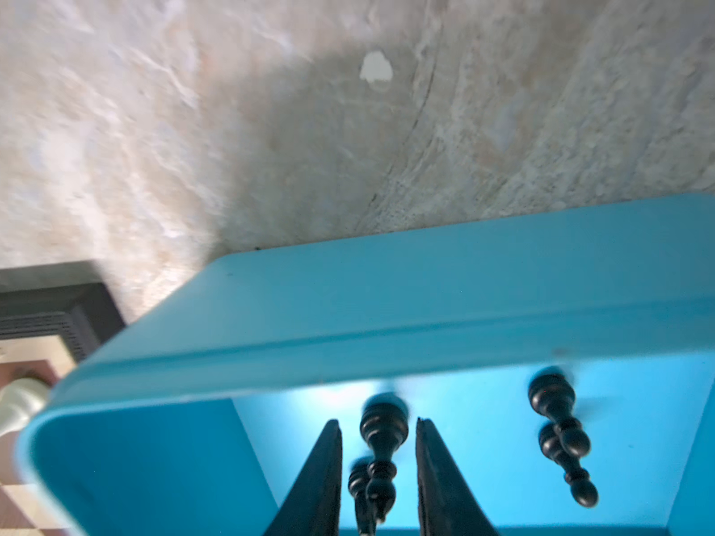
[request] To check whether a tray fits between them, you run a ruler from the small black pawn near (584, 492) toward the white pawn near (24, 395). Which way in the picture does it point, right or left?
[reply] left
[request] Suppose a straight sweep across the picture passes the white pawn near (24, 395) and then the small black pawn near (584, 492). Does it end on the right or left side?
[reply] right
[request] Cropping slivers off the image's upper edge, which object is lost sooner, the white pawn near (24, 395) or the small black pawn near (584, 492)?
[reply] the white pawn
